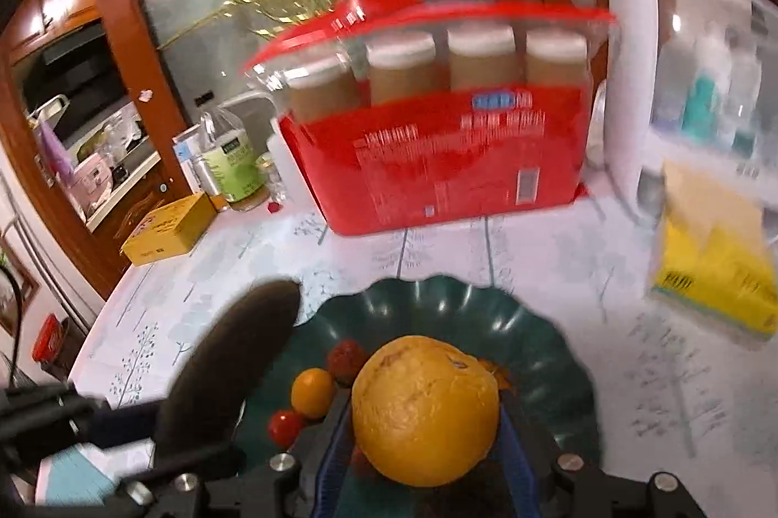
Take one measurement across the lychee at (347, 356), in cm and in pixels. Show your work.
Physical size ≈ 2.9 cm
Edges: (334, 378), (356, 343)
Apparent size = √((356 − 334)² + (378 − 343)²) = 41 px
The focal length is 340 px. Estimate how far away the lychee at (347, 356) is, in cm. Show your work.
Distance from the camera = focal length × physical size ÷ apparent size = 340 × 2.9 ÷ 41 = 24.0 cm
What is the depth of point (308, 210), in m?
0.414
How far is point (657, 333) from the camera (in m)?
0.228
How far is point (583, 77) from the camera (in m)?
0.214
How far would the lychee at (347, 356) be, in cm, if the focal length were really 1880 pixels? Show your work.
Distance from the camera = focal length × physical size ÷ apparent size = 1880 × 2.9 ÷ 41 = 133.0 cm
